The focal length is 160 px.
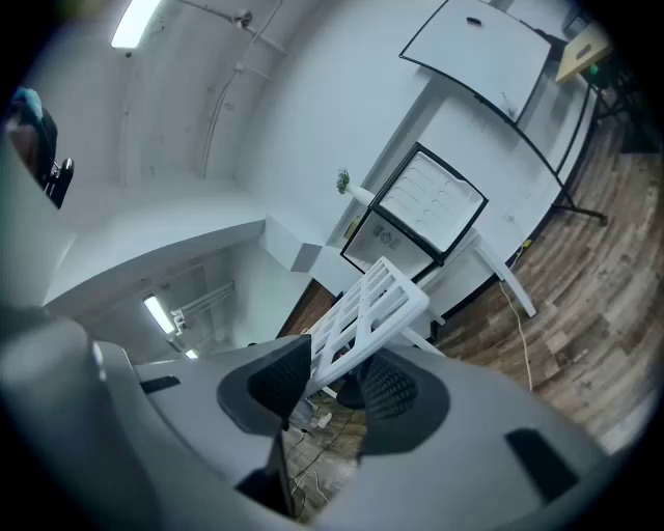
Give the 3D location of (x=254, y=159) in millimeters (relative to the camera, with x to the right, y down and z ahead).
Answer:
(-884, -1173, 1492)

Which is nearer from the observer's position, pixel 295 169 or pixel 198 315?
pixel 295 169

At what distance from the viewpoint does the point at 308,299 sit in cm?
206.0

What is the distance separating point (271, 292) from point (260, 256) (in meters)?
0.56

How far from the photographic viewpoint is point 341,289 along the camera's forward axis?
1.52 m

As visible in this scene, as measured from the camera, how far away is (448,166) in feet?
1.82

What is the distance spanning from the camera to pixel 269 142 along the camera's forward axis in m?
1.34

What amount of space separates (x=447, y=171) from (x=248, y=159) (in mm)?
1975

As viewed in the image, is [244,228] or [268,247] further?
[268,247]

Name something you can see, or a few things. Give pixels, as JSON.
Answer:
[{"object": "shelf", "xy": [379, 295]}]

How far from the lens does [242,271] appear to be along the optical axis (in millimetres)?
2380

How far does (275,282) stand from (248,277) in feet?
2.13

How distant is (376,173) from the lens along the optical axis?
1.14 meters

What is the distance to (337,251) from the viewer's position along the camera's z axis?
4.919 feet

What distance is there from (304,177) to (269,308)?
78.63 inches

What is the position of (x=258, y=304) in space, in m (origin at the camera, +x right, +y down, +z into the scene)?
(-1.252, 0.726, 2.481)

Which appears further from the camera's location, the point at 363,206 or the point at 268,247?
the point at 268,247

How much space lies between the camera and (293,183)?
1.39 meters
